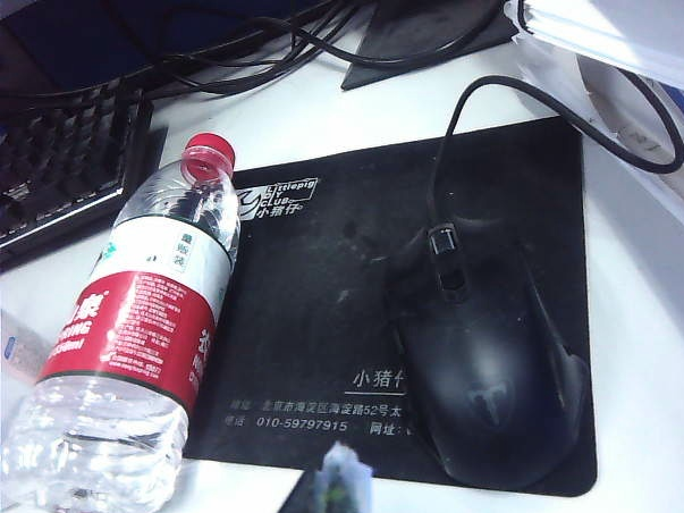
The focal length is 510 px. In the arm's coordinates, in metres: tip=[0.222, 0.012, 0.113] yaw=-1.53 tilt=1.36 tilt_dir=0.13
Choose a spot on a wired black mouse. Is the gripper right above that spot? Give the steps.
Wired black mouse: pixel (487, 363)
Where the gripper would land: below the image
Gap right in the image ≈ 0.026 m
Gap up in the image ≈ 0.059 m
Image right, in the arm's axes = (cos(yaw), sin(yaw)) = (cos(-1.53), sin(-1.53)) = (0.041, -0.999)
Image up, in the arm's axes = (-sin(yaw), cos(yaw)) = (0.999, 0.041)
Move = gap right × image right + gap up × image up = 0.026 × (0.041, -0.999) + 0.059 × (0.999, 0.041) = (0.060, -0.024) m
New position = tip + move = (0.222, 0.012) + (0.060, -0.024) = (0.282, -0.012) m
Length of the move = √(0.060² + (-0.024)²) = 0.065 m
Lined up (within 0.02 m)? 0.065 ≥ 0.02, so no
